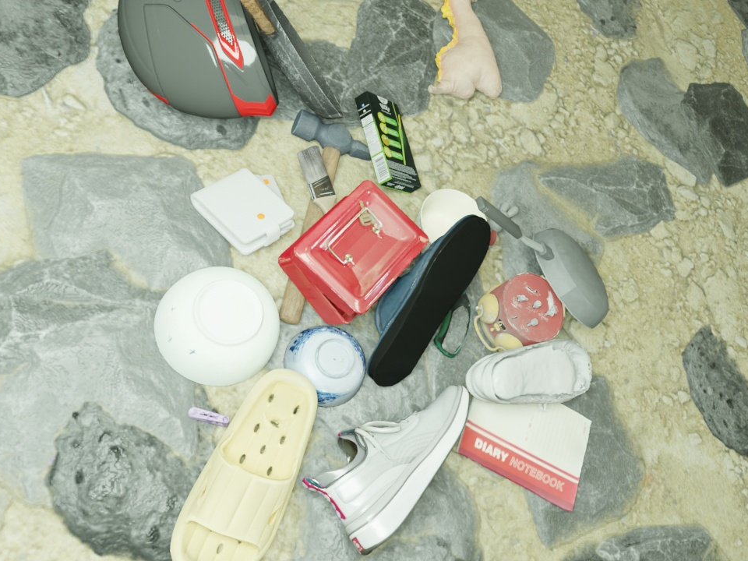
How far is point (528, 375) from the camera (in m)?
1.02
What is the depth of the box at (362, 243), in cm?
96.0
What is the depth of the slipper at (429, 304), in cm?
97.5
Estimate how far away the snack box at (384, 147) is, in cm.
110.3
